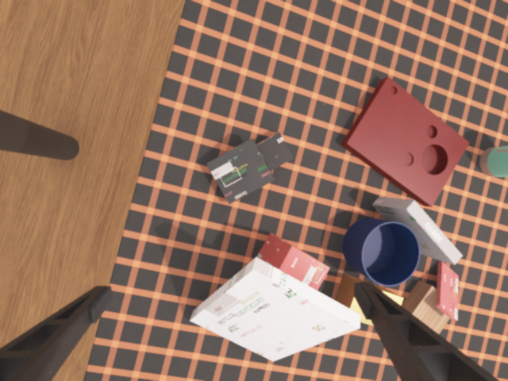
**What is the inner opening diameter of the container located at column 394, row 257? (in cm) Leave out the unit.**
9.1

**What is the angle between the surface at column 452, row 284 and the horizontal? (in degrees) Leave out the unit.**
34

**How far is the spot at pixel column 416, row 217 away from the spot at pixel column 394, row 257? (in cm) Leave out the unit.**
10.4

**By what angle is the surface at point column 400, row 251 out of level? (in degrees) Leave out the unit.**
88

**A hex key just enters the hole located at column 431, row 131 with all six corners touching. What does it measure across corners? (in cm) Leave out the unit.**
2.1

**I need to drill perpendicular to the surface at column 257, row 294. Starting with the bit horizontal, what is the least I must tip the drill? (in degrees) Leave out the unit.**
42

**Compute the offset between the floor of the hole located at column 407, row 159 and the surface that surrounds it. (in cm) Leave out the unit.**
0.3

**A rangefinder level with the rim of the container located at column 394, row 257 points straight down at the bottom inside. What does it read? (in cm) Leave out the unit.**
5.5

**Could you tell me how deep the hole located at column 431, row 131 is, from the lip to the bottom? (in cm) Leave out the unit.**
0.7

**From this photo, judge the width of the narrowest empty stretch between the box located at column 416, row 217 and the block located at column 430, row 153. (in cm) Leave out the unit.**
3.1

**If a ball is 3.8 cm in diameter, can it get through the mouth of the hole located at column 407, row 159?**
no

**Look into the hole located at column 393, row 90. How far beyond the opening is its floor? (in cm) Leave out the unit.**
0.4

